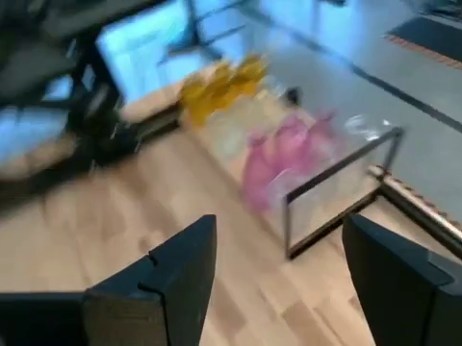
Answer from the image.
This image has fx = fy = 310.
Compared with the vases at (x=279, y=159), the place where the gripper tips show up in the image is lower.
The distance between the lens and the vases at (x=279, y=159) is 19.9 inches.
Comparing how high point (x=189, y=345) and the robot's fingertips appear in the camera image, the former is lower.
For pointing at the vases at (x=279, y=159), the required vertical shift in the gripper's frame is down.
